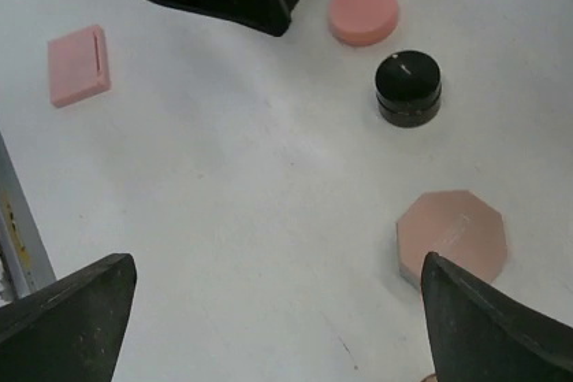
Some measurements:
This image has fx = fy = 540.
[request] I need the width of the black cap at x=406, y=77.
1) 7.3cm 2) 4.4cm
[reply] 2
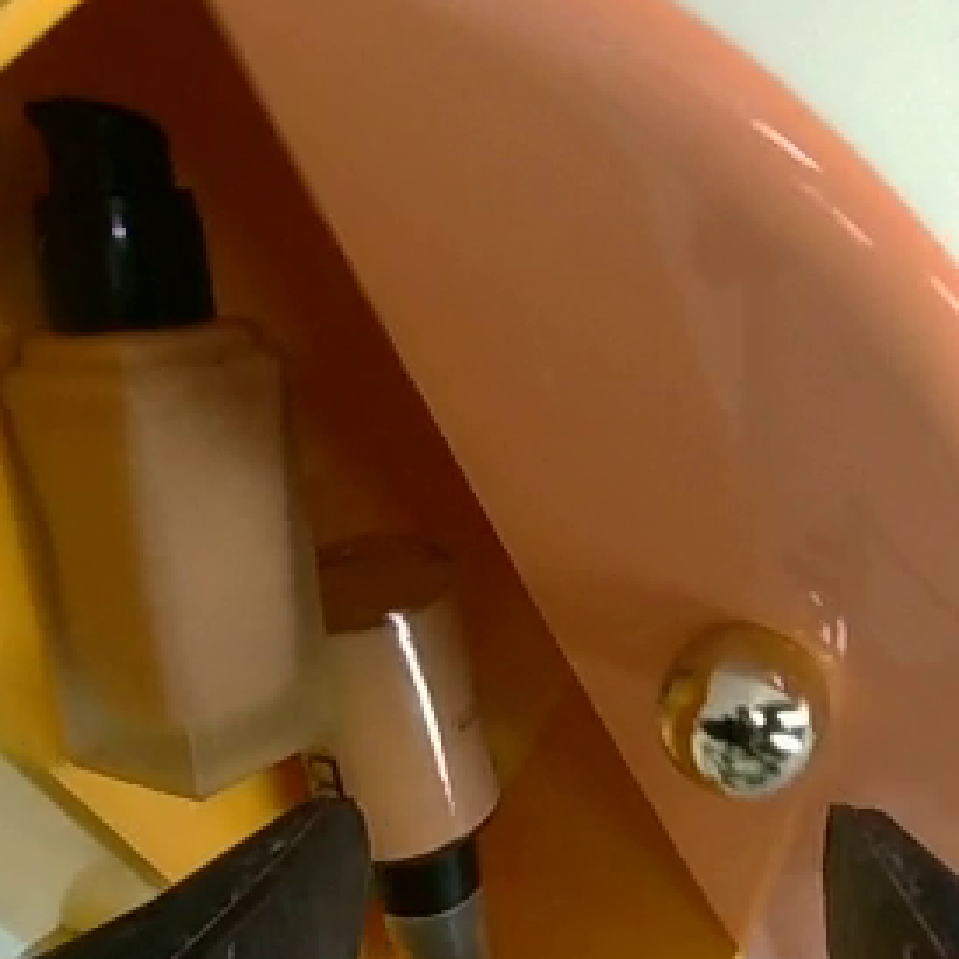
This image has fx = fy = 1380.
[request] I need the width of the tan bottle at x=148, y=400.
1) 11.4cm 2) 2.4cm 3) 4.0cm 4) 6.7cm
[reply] 3
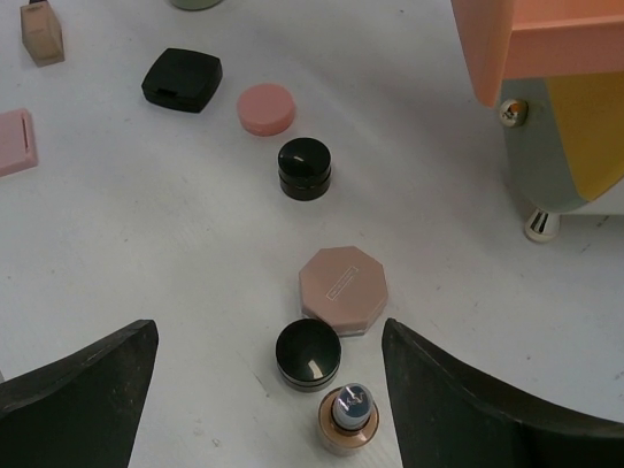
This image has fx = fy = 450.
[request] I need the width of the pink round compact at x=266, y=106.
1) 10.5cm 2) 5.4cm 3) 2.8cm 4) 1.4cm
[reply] 2
